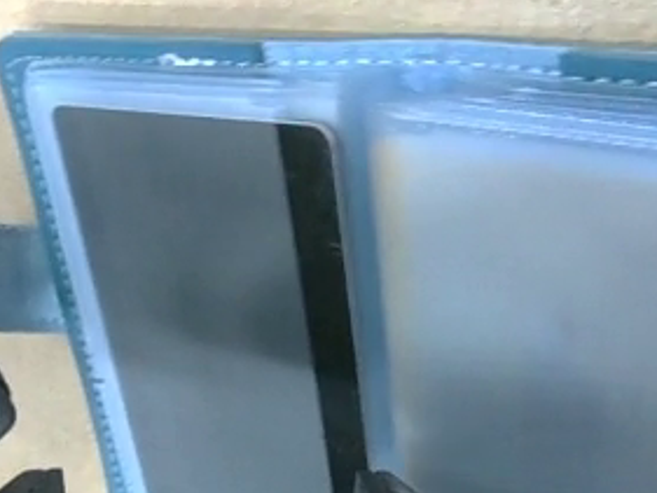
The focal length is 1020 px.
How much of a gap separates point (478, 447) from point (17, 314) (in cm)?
9.8

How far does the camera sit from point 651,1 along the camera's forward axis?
0.387 feet

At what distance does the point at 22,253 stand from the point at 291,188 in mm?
73

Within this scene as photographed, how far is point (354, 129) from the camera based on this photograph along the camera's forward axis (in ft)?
0.457

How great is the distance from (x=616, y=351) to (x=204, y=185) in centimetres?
6.7

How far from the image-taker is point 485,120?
12.7 centimetres

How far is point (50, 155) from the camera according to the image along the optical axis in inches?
6.91

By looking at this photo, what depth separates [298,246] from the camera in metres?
0.153

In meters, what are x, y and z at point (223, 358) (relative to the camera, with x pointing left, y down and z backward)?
(0.018, 0.019, -0.174)

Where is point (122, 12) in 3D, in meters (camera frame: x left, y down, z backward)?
(0.034, -0.038, -0.166)

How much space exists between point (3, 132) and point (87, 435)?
0.075m

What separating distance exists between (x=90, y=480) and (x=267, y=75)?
134 millimetres

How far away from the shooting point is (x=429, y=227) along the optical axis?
5.45 inches

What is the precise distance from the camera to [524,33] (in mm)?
128

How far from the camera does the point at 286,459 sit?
0.577ft

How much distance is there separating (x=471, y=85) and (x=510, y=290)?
1.05 inches

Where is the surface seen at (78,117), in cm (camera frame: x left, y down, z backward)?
(4.2, -2.1, -16.8)

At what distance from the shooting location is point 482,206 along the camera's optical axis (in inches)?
5.21
